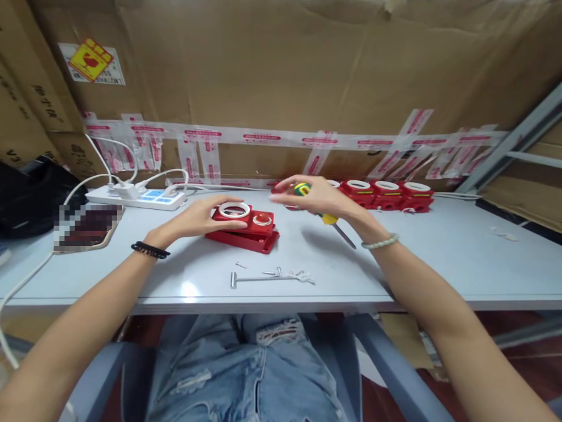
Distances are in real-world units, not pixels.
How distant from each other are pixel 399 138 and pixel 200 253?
0.539m

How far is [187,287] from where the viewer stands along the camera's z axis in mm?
269

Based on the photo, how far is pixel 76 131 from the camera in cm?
37.5

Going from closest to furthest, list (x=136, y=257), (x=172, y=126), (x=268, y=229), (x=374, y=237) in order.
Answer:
(x=136, y=257), (x=374, y=237), (x=268, y=229), (x=172, y=126)

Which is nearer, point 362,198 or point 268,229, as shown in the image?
point 268,229

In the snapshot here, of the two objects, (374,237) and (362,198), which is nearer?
(374,237)

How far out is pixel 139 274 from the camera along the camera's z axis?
0.754ft

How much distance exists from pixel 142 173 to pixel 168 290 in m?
0.419

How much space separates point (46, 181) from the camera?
33.5cm

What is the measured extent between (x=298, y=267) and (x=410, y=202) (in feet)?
1.254

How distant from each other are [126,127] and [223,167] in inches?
9.61

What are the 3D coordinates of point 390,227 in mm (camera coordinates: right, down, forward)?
(261, 51, 539)

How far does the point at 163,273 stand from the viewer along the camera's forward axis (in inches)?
11.25

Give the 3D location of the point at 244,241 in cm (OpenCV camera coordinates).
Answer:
(-6.4, 6.9, 34.1)

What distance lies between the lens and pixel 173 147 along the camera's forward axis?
0.444 m

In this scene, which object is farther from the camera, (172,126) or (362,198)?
(362,198)

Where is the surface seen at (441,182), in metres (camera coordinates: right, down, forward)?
(0.468, -0.113, 0.673)

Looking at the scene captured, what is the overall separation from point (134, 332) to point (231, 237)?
2.959 feet

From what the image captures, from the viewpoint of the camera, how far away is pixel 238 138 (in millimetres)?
438

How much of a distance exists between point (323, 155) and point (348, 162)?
0.086 m

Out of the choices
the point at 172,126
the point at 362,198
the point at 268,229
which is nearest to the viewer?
the point at 268,229

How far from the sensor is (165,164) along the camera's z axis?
47.6 cm

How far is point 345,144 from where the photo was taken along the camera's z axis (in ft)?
1.607
